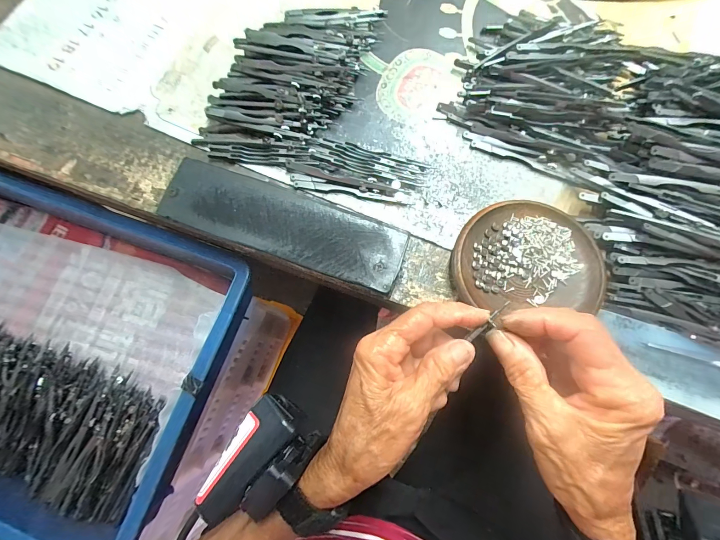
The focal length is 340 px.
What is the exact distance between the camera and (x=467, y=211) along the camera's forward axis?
0.30 m

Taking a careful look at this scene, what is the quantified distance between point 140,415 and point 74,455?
2.63 inches

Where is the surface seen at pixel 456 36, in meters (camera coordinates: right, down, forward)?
(0.099, -0.241, 0.353)

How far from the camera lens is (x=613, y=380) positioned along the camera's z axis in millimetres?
167

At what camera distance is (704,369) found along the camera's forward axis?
0.849 feet

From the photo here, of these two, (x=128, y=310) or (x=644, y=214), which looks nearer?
(x=644, y=214)

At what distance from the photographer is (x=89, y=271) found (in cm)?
39.8

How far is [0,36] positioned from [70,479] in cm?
44.1

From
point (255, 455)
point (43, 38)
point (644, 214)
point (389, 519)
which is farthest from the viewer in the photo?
point (43, 38)

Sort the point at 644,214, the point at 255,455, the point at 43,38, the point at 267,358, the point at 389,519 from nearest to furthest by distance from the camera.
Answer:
the point at 255,455, the point at 644,214, the point at 389,519, the point at 43,38, the point at 267,358

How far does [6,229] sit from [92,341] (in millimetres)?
164

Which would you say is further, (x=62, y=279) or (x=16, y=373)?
(x=62, y=279)

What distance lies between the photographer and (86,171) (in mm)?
311

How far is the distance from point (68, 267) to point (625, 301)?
554 mm

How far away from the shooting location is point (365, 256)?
28.3 cm

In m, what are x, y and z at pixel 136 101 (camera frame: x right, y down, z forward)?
(-0.216, -0.162, 0.330)

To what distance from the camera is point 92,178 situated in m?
0.31

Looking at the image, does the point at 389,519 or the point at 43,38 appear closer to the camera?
the point at 389,519

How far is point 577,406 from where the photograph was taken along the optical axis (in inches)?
7.16

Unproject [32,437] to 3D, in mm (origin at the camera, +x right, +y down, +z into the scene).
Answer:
(-309, 158, 323)

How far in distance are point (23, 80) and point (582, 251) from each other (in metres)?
0.55

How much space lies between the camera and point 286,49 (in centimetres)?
31.4
